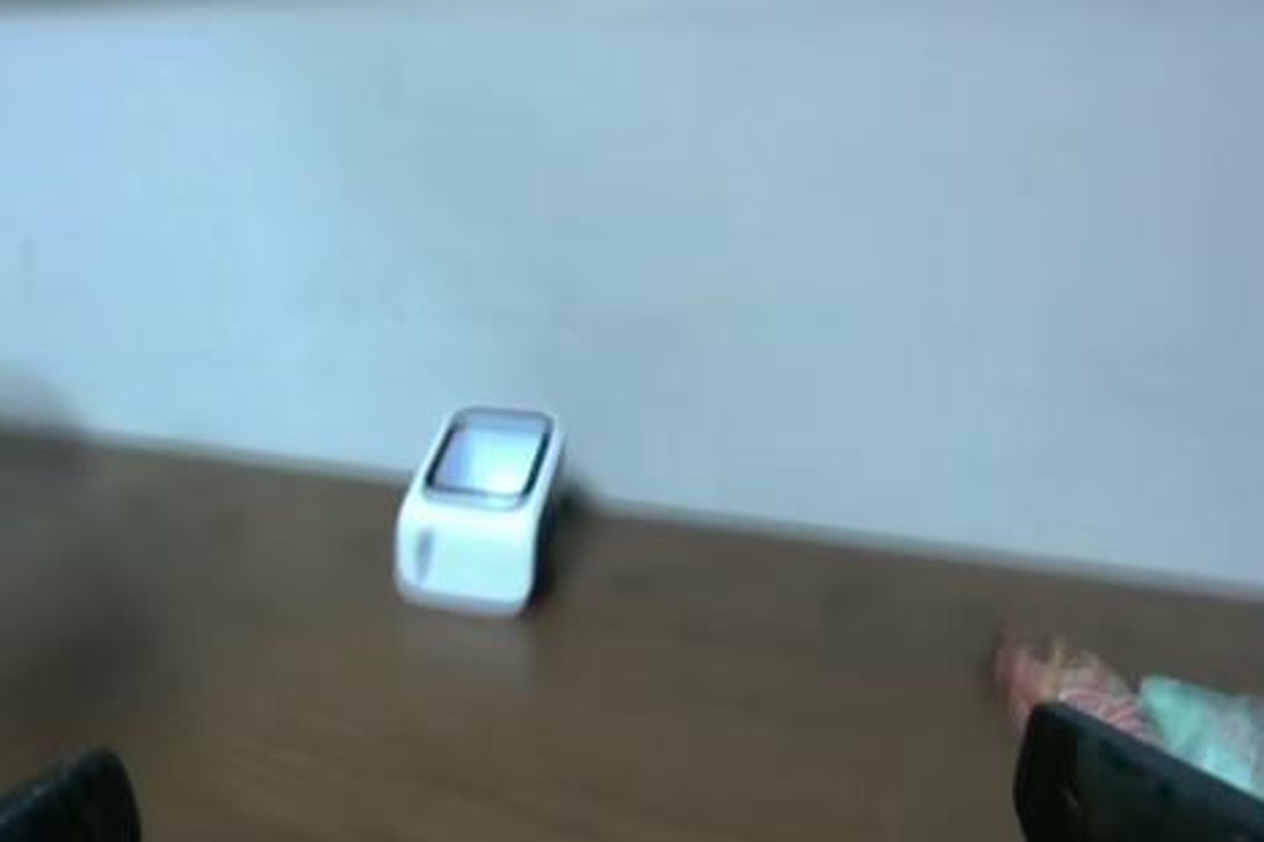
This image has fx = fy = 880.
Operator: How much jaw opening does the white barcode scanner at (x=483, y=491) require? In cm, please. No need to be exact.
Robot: ~9 cm
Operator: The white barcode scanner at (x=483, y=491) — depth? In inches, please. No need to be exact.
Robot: ~22 in
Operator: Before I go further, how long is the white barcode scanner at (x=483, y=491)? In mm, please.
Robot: ~136 mm
